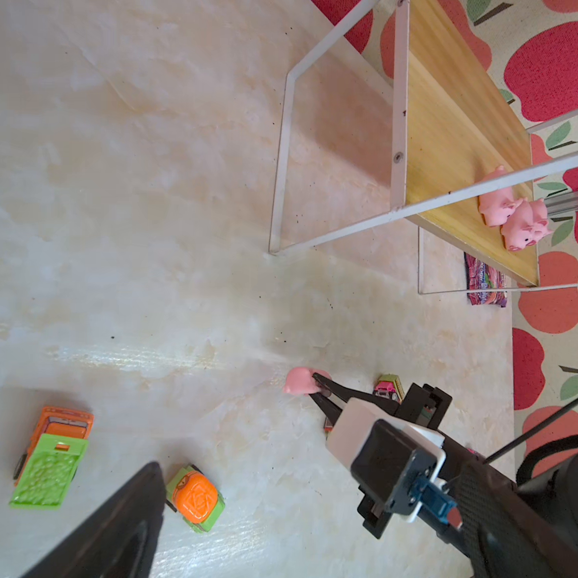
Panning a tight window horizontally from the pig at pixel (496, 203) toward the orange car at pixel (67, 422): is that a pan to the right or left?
left
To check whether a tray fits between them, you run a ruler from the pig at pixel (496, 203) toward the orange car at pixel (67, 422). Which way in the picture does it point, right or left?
left
